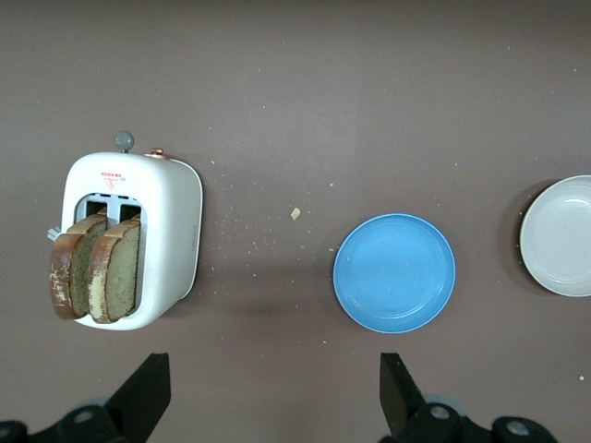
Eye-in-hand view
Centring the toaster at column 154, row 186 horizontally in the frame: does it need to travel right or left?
right
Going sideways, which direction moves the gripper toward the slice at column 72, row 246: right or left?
left
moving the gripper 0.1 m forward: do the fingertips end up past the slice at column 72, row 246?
no
